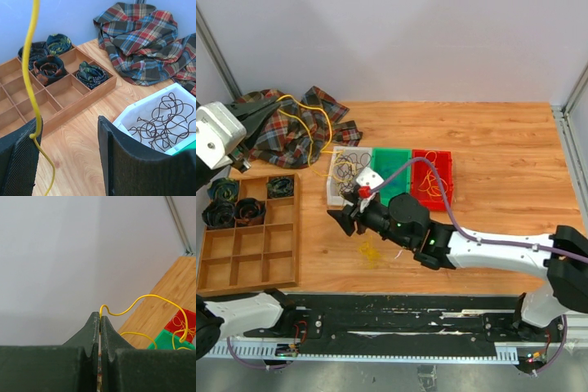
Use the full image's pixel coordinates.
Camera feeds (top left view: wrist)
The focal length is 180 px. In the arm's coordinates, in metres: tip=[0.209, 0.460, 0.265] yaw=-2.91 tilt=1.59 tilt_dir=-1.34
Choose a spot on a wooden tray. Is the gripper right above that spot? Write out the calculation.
Wooden tray: pixel (90, 98)
Spot straight below the gripper: (78, 193)
Offset right in the image: about 0.029 m
Offset up in the image: about 0.208 m
Image right, in the arm's axes = (cos(yaw), sin(yaw)) = (cos(-2.91), sin(-2.91)) = (-0.973, -0.230)
Image up, in the arm's axes = (-sin(yaw), cos(yaw)) = (0.230, -0.973)
Move = offset right * image right + offset up * image up = 0.029 * (-0.973, -0.230) + 0.208 * (0.230, -0.973) = (0.020, -0.209) m
New position = tip + move = (0.209, 0.460) + (0.020, -0.209) = (0.229, 0.251) m
Length of the move = sqrt(0.020^2 + (-0.209)^2) = 0.210 m
Lined up (within 0.02 m)? 0.210 >= 0.02, so no
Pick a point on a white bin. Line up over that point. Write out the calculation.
White bin: pixel (143, 104)
Spot straight below the gripper: (78, 193)
Offset right in the image: about 0.139 m
Offset up in the image: about 0.152 m
Image right, in the arm's axes = (cos(yaw), sin(yaw)) = (cos(-2.91), sin(-2.91)) = (-0.973, -0.230)
Image up, in the arm's axes = (-sin(yaw), cos(yaw)) = (0.230, -0.973)
Move = offset right * image right + offset up * image up = 0.139 * (-0.973, -0.230) + 0.152 * (0.230, -0.973) = (-0.100, -0.180) m
New position = tip + move = (0.209, 0.460) + (-0.100, -0.180) = (0.109, 0.280) m
Length of the move = sqrt((-0.100)^2 + (-0.180)^2) = 0.206 m
Lined up to begin with (within 0.02 m)? 0.206 >= 0.02, so no
